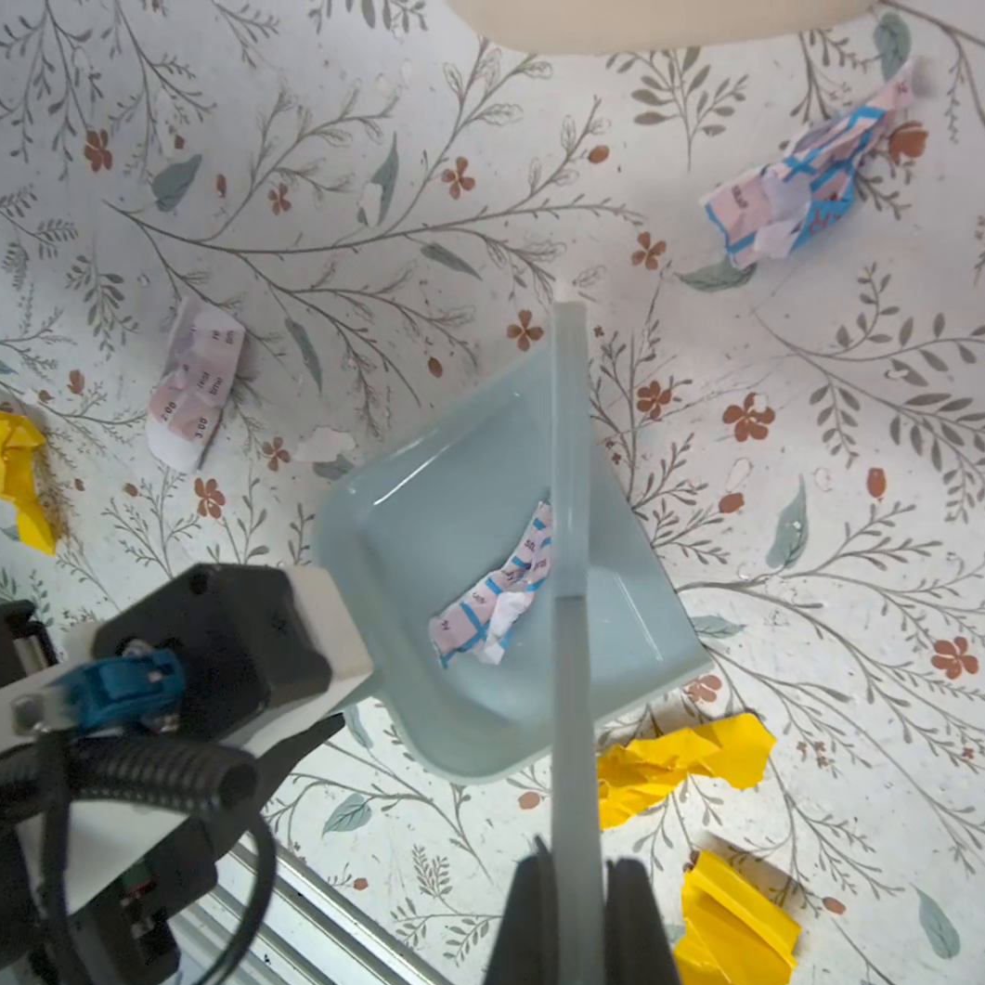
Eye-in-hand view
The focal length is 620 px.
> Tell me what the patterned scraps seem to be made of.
They seem to be made of thin, crumpled paper.
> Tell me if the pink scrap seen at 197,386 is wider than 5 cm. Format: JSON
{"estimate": false}
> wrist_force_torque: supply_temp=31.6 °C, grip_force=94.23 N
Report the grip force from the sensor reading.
94.23 N
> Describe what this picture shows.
A robot arm and a pale blue-green dustpan are seen from above on a floral-patterned surface, with crumpled pink and yellow scraps in and around the pan.
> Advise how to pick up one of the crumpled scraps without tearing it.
Pinch it gently and lift slowly.
